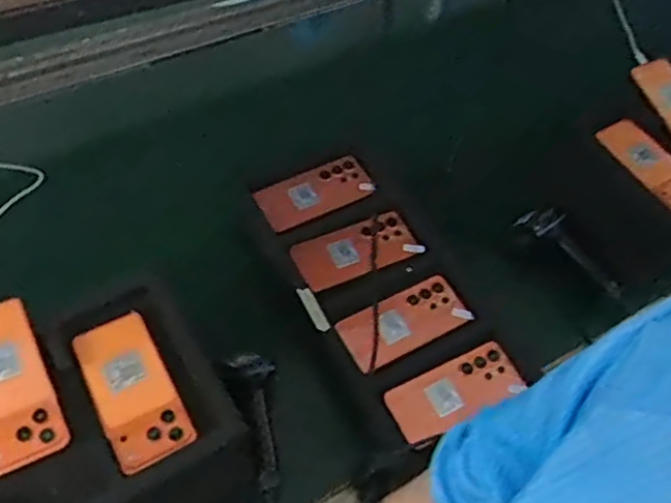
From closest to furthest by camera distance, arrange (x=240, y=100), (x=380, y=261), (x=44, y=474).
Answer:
1. (x=44, y=474)
2. (x=380, y=261)
3. (x=240, y=100)

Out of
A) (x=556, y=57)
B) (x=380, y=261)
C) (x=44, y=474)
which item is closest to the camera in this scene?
(x=44, y=474)

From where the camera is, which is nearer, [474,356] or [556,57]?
[474,356]

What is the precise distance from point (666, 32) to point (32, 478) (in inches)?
47.28

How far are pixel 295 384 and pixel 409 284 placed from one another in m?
0.198

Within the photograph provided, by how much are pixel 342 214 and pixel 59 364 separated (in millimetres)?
423

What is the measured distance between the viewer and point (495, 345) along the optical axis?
810 millimetres

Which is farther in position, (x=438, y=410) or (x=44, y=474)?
(x=438, y=410)

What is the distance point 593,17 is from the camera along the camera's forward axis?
106.5cm

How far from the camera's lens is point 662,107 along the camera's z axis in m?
0.867

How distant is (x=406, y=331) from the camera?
821mm

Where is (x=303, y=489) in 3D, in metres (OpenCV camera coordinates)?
(-0.035, 0.260, 0.723)

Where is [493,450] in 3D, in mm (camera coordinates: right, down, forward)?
(118, 149, 492)

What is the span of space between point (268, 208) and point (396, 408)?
12.67 inches

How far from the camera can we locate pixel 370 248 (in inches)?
34.46

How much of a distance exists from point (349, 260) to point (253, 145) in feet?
2.947

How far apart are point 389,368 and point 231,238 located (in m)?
0.255

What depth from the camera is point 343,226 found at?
0.918 metres

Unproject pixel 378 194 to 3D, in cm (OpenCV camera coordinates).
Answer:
(6.1, -8.2, 93.9)

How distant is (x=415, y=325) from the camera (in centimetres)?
82.7

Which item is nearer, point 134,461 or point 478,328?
point 134,461

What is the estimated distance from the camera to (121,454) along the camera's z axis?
2.078 ft

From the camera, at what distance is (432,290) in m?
0.850
